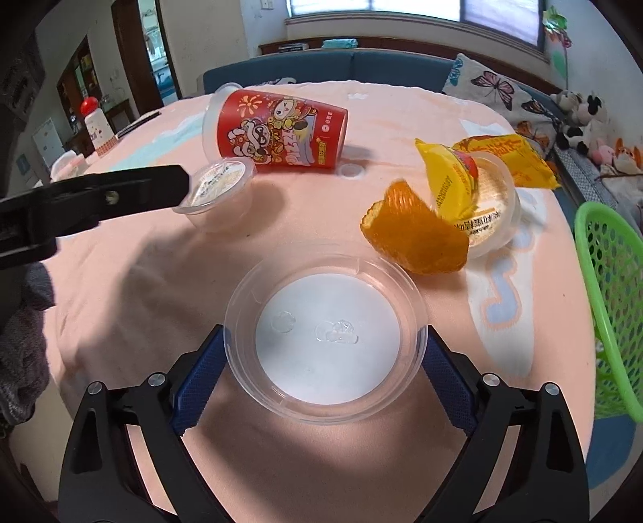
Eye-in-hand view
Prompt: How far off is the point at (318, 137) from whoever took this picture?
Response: 17.6 cm

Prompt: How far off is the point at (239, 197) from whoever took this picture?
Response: 16.2 cm

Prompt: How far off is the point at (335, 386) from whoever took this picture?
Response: 10.4 cm

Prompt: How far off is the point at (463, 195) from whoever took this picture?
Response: 12.1 cm

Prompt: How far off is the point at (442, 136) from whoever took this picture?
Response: 25.8 cm

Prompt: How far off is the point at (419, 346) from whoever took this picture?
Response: 10.7 cm

